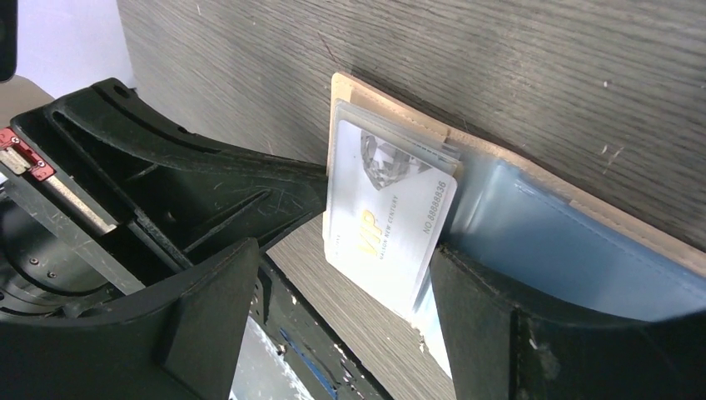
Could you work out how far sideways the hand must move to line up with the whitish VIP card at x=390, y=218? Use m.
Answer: 0.020 meters to the right
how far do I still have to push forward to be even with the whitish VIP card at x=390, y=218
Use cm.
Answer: 0.8 centimeters
